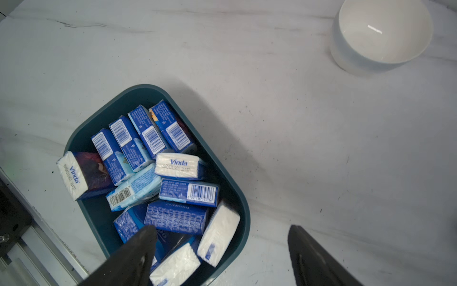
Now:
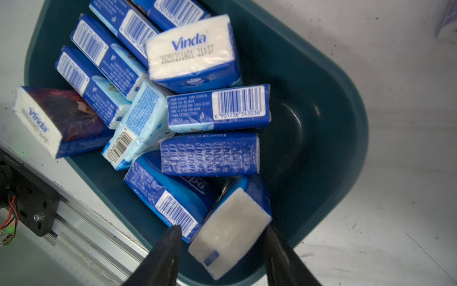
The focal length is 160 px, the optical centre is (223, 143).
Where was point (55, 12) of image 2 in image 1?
[106, 112]
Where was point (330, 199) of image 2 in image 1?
[230, 257]
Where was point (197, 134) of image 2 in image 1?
[172, 203]
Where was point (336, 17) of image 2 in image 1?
[259, 153]
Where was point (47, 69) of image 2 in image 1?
[86, 138]
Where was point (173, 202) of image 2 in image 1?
hidden
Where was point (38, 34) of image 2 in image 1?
[91, 120]
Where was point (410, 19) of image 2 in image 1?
[291, 166]
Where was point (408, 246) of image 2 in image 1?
out of view
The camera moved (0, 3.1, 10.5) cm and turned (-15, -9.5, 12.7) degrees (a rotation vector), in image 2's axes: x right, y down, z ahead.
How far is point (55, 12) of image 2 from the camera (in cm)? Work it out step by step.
Same point in image 1: (106, 112)
Lens distortion: small, but non-square pixels can throw off triangulation
Depth: about 12.9 cm
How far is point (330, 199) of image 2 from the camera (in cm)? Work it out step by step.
Same point in image 1: (230, 257)
Lens distortion: small, but non-square pixels can throw off triangulation
Depth: about 9.0 cm
